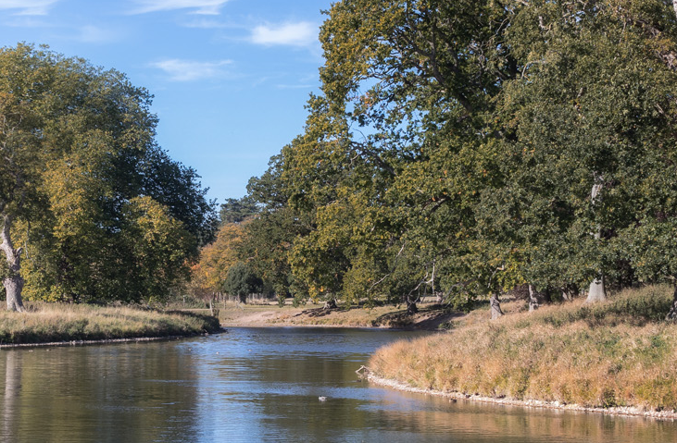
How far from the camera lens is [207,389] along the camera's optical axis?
1361 inches

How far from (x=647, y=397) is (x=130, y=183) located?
171 feet

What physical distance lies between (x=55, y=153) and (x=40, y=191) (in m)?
7.82

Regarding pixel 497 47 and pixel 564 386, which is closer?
pixel 564 386

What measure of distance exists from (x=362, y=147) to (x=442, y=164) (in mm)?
4013

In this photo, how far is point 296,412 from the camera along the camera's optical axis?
29.0 metres

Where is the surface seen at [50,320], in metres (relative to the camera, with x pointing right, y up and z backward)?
(-16.14, -5.54, -58.24)

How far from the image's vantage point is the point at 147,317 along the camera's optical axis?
65.2m

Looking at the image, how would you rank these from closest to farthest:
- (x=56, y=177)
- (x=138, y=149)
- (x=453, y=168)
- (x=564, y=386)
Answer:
(x=564, y=386)
(x=453, y=168)
(x=56, y=177)
(x=138, y=149)

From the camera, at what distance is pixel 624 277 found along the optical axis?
42.7 m

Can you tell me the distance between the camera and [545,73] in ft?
104

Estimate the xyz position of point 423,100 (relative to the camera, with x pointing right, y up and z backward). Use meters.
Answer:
(2.77, 4.02, -36.49)

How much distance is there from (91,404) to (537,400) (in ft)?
40.8

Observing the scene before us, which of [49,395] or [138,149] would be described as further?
[138,149]

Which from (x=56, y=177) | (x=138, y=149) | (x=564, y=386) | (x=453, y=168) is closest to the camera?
(x=564, y=386)

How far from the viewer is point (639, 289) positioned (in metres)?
40.4

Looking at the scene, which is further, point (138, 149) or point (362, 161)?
point (138, 149)

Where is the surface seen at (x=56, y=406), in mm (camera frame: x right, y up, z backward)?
(-7827, -5155, -28813)

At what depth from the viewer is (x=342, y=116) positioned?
3765 centimetres

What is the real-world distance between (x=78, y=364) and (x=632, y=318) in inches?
886

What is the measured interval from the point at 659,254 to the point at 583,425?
5.28m

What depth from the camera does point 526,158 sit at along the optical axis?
3267 centimetres

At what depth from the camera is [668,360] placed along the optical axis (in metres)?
28.3
